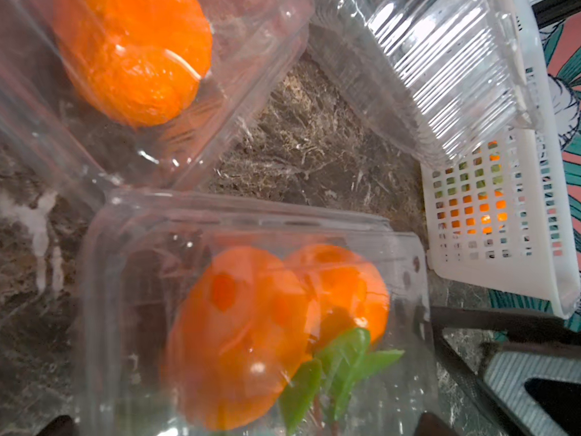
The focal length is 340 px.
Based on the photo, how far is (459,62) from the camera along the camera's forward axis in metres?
0.212

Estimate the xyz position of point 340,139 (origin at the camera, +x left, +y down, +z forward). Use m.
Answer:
(-0.038, -0.059, 0.295)

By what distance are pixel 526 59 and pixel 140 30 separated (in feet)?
1.986

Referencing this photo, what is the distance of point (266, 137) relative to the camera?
0.221m

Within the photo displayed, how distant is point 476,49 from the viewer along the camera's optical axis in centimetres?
20.9

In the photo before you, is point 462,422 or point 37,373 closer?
point 37,373

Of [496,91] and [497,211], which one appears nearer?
[496,91]

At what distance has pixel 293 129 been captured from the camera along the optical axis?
0.246 m

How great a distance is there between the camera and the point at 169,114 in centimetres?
11.4

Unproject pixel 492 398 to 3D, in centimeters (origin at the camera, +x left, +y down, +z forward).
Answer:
(-7.6, 6.6, 14.2)

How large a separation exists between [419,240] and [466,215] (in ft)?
0.161

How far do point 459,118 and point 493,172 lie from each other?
0.148 m

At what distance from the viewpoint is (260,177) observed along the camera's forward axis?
0.691ft

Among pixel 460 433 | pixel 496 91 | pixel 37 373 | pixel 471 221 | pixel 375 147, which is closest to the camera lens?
pixel 37 373

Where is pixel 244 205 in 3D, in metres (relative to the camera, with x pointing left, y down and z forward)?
(0.028, -0.007, 0.196)

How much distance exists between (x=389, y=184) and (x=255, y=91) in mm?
185

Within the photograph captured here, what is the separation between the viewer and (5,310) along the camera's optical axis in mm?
101

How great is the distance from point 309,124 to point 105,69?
177mm

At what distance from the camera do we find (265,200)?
8.29 inches

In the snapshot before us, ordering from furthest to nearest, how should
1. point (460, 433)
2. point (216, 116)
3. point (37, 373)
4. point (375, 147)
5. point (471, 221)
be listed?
point (460, 433), point (471, 221), point (375, 147), point (216, 116), point (37, 373)

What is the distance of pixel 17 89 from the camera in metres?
0.114
